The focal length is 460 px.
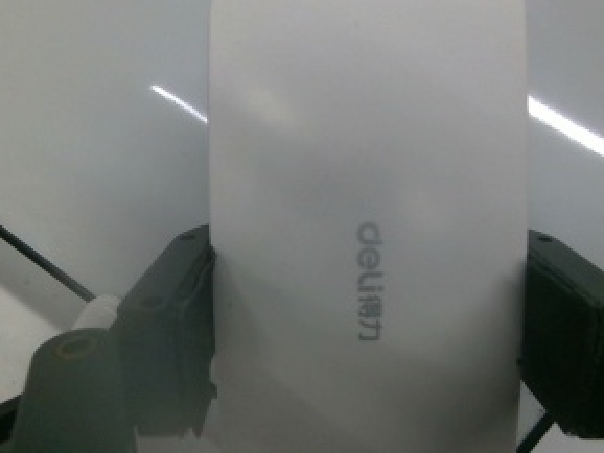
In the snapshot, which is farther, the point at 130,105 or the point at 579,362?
the point at 130,105

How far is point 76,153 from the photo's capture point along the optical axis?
12.8 centimetres

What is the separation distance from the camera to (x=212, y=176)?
3.37 inches

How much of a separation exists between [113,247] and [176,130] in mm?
37

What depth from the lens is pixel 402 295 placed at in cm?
8.3

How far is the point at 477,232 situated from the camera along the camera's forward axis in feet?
0.27

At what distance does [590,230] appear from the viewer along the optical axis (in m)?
0.10

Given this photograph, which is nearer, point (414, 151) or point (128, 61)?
point (414, 151)

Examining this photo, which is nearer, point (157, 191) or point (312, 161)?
point (312, 161)

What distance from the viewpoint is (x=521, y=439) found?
9.7 cm

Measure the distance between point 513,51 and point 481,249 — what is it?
0.121ft

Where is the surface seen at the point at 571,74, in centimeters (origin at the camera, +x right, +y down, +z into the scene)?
(6.2, -3.5, 10.1)

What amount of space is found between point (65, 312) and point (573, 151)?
6.26 inches

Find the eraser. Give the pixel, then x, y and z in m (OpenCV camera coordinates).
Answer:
(368, 236), at (0.012, 0.002, 0.083)

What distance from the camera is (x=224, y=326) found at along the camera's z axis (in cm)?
8.6

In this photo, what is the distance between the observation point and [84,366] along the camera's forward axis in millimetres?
61

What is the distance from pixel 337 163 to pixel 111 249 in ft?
0.25

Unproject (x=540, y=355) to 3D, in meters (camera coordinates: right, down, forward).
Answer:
(0.043, 0.023, 0.079)
